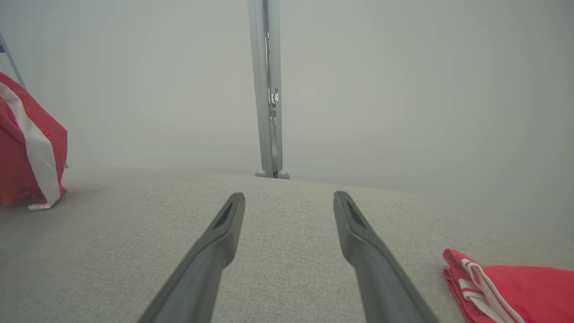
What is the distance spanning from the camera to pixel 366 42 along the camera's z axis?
547mm

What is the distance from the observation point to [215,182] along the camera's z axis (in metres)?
0.438

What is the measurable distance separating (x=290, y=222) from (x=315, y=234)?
0.041 m

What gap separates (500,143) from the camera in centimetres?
57.1

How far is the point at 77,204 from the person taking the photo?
0.365 metres

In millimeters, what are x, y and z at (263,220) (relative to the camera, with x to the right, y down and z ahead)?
(-33, 84, 322)

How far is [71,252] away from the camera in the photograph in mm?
266

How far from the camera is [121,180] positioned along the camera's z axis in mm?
454

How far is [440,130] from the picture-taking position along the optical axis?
1.950 ft

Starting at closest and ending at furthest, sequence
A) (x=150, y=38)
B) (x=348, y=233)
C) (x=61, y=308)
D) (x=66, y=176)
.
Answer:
(x=348, y=233)
(x=61, y=308)
(x=66, y=176)
(x=150, y=38)

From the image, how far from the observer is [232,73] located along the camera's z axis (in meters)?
0.651

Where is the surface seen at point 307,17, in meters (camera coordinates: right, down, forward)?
(0.055, -0.364, 0.552)

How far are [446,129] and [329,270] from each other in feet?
1.831

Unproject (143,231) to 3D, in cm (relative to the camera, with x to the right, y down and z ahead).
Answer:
(-19.5, 9.5, 29.9)

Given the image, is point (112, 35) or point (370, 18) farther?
point (112, 35)

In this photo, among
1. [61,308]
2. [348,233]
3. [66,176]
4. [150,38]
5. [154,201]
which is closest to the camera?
[348,233]

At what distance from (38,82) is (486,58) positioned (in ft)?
4.892

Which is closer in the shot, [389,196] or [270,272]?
[270,272]

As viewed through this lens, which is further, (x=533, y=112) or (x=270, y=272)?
(x=533, y=112)

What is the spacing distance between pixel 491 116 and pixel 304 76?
1.622 feet

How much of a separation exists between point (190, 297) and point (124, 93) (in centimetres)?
92.8

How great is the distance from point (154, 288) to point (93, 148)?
39.01 inches

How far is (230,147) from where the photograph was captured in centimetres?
77.0
